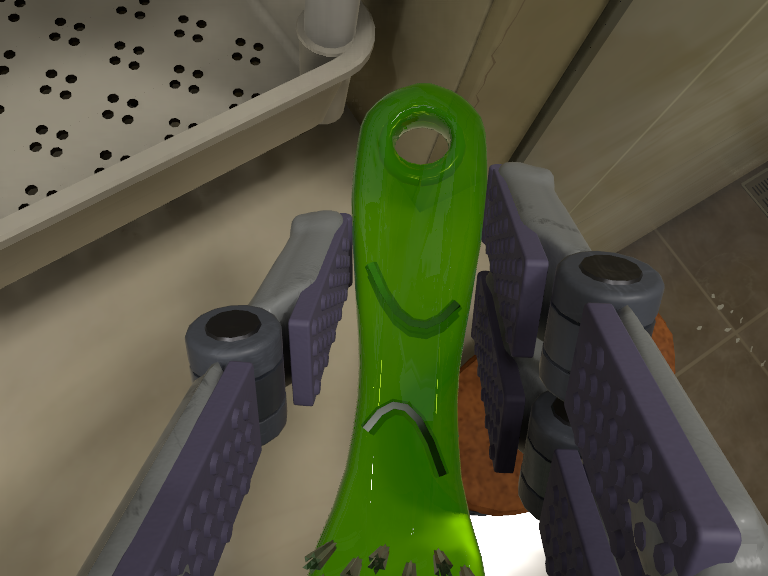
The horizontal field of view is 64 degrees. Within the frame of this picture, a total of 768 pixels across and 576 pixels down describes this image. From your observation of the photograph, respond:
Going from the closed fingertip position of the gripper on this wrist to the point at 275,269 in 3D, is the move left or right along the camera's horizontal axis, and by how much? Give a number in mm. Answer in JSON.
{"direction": "left", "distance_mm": 27}

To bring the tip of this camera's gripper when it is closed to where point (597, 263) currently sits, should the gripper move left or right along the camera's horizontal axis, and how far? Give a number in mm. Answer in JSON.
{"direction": "right", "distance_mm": 25}

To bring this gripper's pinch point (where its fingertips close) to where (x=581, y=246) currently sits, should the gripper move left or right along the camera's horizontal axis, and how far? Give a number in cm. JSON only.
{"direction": "right", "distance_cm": 2.5}

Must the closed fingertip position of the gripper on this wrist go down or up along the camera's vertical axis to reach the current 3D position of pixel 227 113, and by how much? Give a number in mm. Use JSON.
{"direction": "up", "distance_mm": 53}

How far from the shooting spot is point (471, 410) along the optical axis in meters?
0.233

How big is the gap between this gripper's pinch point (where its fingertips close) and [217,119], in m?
0.094

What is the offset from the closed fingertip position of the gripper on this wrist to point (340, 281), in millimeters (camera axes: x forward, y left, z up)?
(-2, 15, 1)

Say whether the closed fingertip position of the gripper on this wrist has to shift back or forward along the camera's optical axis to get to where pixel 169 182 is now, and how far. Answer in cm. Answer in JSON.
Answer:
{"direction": "forward", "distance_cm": 7.4}

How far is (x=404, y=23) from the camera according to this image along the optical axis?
237mm

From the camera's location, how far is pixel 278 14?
0.811 feet

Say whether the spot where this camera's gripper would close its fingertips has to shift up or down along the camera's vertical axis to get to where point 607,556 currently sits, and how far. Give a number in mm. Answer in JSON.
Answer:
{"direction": "down", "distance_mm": 34}

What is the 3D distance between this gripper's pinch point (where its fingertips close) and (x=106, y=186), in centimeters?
9.9

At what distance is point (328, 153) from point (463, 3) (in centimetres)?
12.3

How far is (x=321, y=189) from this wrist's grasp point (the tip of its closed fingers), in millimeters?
181

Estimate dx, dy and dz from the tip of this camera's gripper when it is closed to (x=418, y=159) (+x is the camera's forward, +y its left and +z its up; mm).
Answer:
(149, -9, 58)

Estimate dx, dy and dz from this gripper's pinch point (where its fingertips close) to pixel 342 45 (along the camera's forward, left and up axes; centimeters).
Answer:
(7.3, 2.0, 7.9)

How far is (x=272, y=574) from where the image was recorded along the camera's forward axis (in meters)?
0.240

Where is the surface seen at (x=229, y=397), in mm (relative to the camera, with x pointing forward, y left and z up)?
(84, 21, -15)

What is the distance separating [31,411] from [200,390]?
0.201m

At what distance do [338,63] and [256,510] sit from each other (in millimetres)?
171
